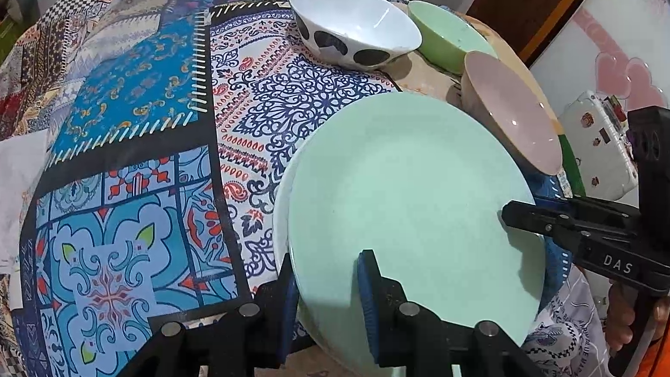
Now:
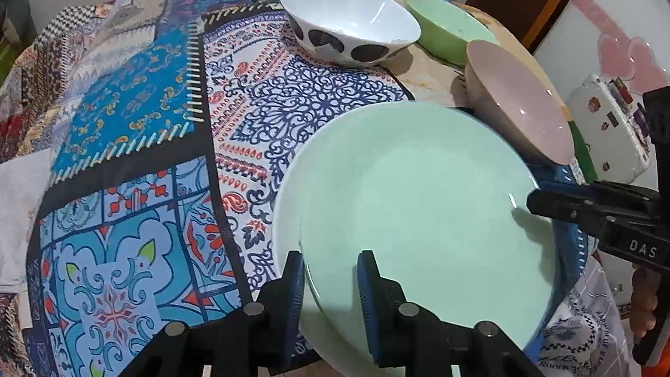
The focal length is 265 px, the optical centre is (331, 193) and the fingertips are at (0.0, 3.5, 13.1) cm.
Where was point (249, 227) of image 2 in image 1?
[248, 216]
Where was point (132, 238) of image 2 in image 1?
[132, 221]
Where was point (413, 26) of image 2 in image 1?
[415, 33]
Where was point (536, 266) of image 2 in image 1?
[516, 272]
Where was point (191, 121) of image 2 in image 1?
[195, 110]
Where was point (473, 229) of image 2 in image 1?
[460, 230]
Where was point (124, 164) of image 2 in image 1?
[126, 149]
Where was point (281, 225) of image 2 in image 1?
[281, 215]
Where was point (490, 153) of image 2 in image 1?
[480, 159]
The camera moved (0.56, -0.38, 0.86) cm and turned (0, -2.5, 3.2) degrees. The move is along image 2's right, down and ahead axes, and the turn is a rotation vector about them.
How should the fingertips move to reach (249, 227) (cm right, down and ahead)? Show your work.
In image 1: (248, 216)
Lens distortion: small
Without the rotation = (248, 216) rotated by (0, 2.5, -3.2) degrees = (262, 220)
Parallax in x = 262 - 249 = 13 px
Pixels from centre = 262 - 331 = -69 px
Depth = (focal length * move right - pixels from centre * move ahead) / parallax = (265 * 0.56 - (-69) * 0.86) / 13 = (148.4 - (-59.34)) / 13 = 207.74 / 13 = 16.0 cm
Right of the camera ≈ -5.1 cm
Down from the camera ≈ 2.2 cm
From the fingertips = (right, down, depth) - fingertips = (-5.1, 2.2, 16.0) - (0.0, 3.5, 13.1) = (-5.1, -1.3, 2.9) cm
Is that point where the fingertips would close? no
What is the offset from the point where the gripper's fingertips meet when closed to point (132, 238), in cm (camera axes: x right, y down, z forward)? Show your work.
In image 1: (132, 221)
Lens distortion: too large to triangulate
Depth ≈ 14.1 cm
Right of the camera ≈ -13.6 cm
Down from the camera ≈ 3.1 cm
From the fingertips = (right, down, depth) - fingertips = (-13.6, 3.1, 14.1) - (0.0, 3.5, 13.1) = (-13.6, -0.4, 1.0) cm
Is that point where the fingertips would close? no
